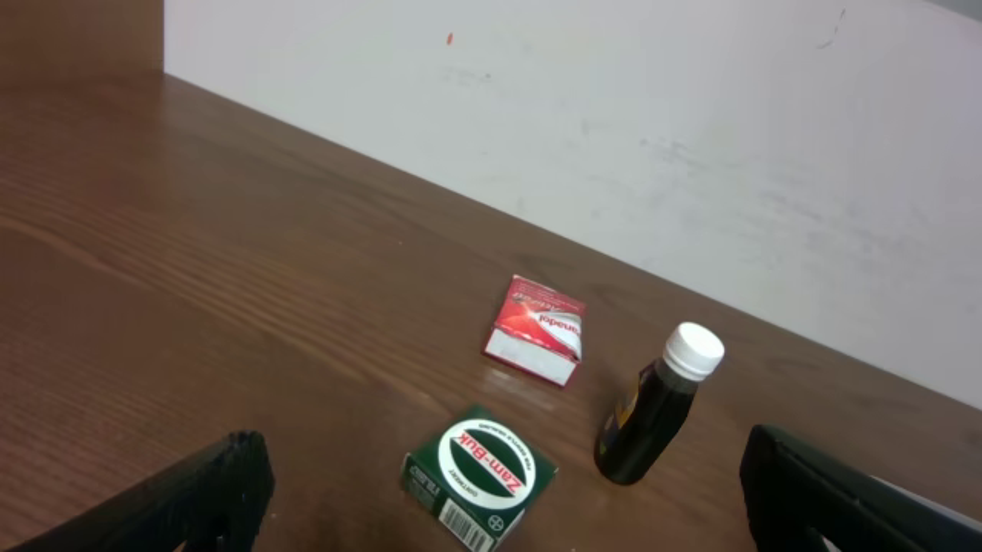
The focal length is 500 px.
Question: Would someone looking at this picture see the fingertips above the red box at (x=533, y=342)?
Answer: No.

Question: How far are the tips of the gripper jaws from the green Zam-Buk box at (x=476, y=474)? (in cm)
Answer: About 18 centimeters straight-line.

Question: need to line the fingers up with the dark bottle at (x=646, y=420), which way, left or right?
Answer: Right.

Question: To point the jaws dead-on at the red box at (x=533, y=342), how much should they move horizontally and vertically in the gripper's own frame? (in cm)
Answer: It's 3 centimeters right and 13 centimeters down in the gripper's frame.

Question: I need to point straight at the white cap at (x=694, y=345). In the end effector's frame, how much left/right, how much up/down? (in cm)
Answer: You'd move 11 centimeters right and 8 centimeters down.

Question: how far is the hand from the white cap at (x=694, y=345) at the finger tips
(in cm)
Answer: It measures 21 centimeters.

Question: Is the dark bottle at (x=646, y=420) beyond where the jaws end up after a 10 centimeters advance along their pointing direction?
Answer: Yes

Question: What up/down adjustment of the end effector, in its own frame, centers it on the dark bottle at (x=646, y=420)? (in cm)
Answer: Move the gripper 14 centimeters down.

